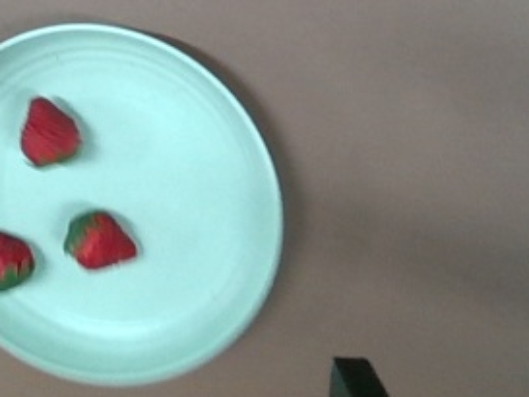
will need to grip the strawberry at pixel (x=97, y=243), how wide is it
About 3.1 cm.
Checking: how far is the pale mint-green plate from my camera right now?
About 40.0 cm.
